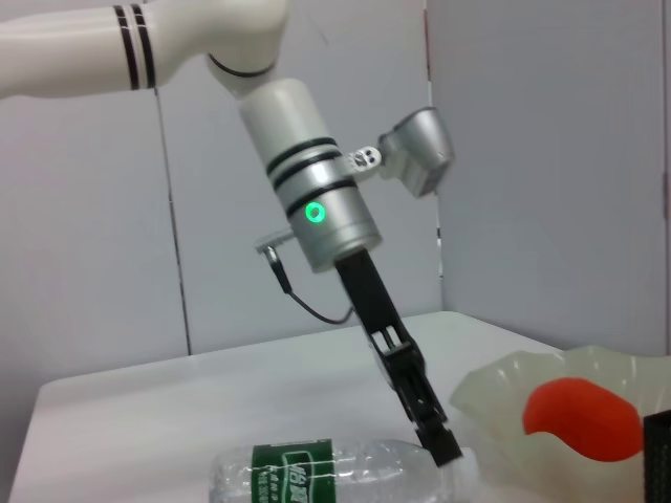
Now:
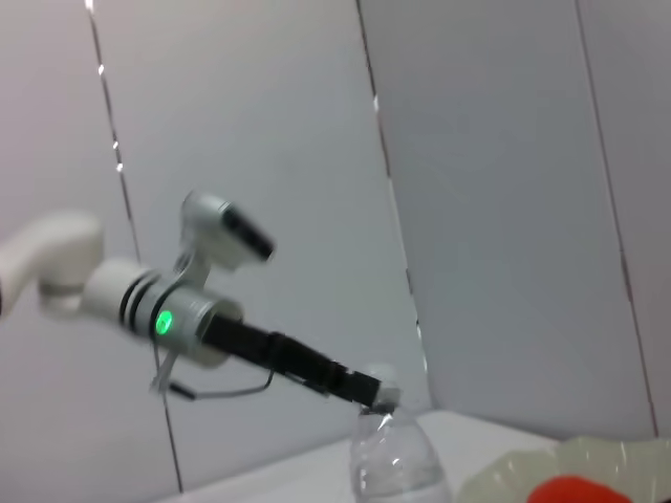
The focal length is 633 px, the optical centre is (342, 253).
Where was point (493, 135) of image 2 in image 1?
[549, 28]
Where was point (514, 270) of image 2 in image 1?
[548, 178]
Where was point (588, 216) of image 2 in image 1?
[638, 125]
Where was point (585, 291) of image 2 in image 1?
[620, 205]
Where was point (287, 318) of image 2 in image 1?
hidden
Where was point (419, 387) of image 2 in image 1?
[432, 287]
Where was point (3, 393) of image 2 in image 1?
[21, 242]
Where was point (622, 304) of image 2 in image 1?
[656, 221]
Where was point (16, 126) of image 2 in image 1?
out of view
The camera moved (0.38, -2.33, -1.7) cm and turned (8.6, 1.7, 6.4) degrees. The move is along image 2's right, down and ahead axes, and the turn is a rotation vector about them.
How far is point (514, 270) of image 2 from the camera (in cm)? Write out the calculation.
Match in image 1: (548, 178)
Lens distortion: small
Corrected for the turn = (548, 178) rotated by (-8.6, -1.7, -6.4) degrees = (522, 252)
Disparity in y = 252 - 270 = -18 px
Pixels from centre = 252 - 253 = -1 px
Depth = (focal length · move down - pixels from centre · move ahead) / disparity = (633 · (-2.33) - (-1) · (-1.7)) / (-18) = (-1474.89 - 1.7) / (-18) = -1476.59 / (-18) = 82.0 cm
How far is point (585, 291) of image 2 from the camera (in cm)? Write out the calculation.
Match in image 1: (620, 205)
Lens distortion: small
Corrected for the turn = (620, 205) rotated by (-8.6, -1.7, -6.4) degrees = (595, 271)
Disparity in y = 271 - 291 = -20 px
Pixels from centre = 271 - 253 = 18 px
Depth = (focal length · move down - pixels from centre · move ahead) / disparity = (633 · (-2.33) - 18 · (-1.7)) / (-20) = (-1474.89 - (-30.6)) / (-20) = -1444.29 / (-20) = 72.2 cm
